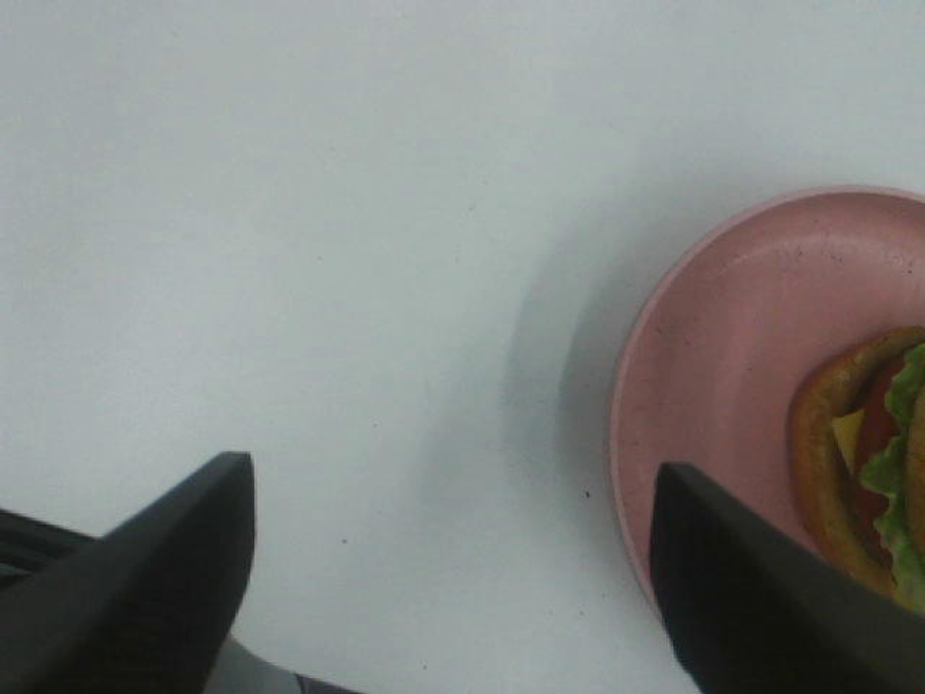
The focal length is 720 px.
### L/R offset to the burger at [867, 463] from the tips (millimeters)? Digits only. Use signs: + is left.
-121

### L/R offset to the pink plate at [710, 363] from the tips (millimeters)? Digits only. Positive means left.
-92

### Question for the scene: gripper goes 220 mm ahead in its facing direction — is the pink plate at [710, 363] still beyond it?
No

